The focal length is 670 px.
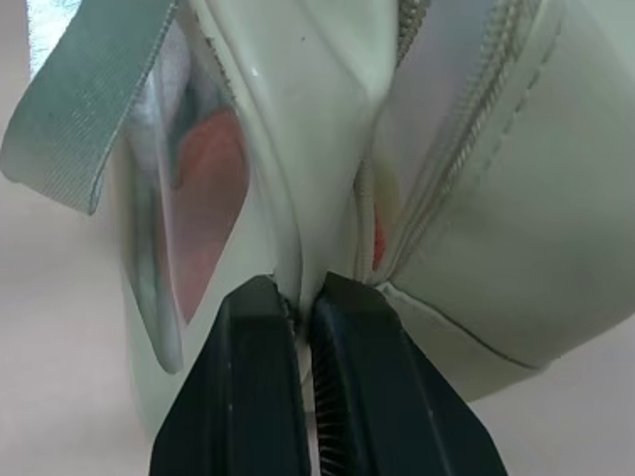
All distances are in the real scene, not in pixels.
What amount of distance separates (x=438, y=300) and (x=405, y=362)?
0.04 meters

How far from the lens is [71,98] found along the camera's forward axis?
133 millimetres

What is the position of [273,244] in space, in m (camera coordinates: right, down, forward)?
(-0.006, 0.001, 0.089)

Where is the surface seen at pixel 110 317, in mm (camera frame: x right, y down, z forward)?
(-67, 26, 210)

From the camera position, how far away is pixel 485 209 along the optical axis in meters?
0.10

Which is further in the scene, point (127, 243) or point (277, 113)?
point (127, 243)

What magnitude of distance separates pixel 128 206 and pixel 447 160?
0.15 m

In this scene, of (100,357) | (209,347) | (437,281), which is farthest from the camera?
(100,357)

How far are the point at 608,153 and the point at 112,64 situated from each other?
0.09 metres

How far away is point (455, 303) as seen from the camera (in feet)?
0.37

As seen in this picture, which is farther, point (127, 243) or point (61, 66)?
point (127, 243)

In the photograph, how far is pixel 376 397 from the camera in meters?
0.07

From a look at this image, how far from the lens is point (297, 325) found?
0.09m

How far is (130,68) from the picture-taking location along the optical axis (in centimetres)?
12.4

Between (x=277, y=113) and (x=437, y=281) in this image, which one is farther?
(x=437, y=281)

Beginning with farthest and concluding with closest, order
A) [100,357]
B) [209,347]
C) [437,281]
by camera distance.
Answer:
1. [100,357]
2. [437,281]
3. [209,347]

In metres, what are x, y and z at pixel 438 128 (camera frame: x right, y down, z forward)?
(0.016, -0.015, 0.095)

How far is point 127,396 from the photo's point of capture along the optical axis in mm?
201

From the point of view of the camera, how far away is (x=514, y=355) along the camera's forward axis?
126 mm

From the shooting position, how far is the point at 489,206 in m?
0.10

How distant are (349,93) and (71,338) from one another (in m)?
0.15

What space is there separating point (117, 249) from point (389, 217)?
0.469 feet

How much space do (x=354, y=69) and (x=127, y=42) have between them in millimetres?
54
